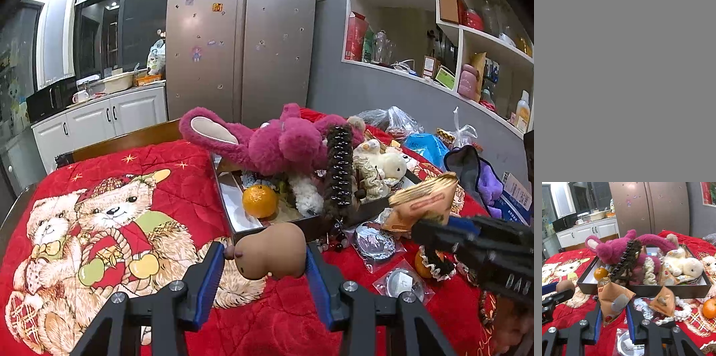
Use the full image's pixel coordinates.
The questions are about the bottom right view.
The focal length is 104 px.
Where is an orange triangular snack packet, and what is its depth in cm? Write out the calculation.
Location: (614, 295)
Endpoints: (597, 292), (621, 311)
Size in pixels = √((621 - 597)² + (311 - 292)²) = 31 px
Real size ≈ 3.3 cm
Depth = focal length · real size / size in pixels = 104 · 3.3 / 31 = 11.1 cm
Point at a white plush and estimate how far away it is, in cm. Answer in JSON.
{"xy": [684, 263], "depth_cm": 19.9}
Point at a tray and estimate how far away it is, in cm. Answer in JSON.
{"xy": [684, 292], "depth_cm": 17.3}
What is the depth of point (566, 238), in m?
1.805
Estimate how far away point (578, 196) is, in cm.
166.1
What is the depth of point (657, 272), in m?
0.243
